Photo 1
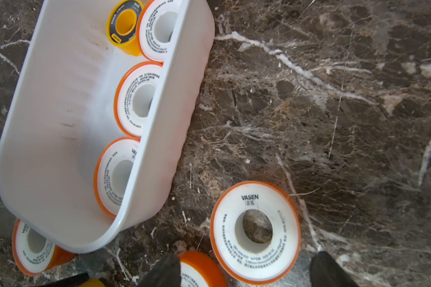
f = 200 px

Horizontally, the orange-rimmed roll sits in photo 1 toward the left.
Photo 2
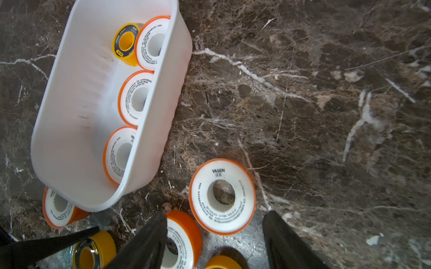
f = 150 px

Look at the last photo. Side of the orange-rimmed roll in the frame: left.
